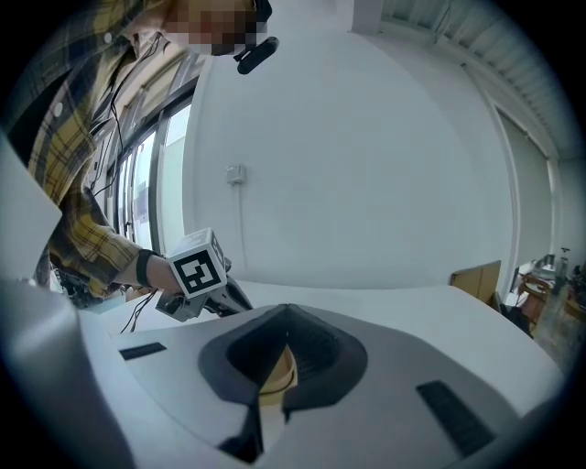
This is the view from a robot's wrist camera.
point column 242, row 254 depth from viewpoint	65.6 cm
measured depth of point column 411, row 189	47.8 cm
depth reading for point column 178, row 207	114.3 cm
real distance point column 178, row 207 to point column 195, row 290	143.1 cm
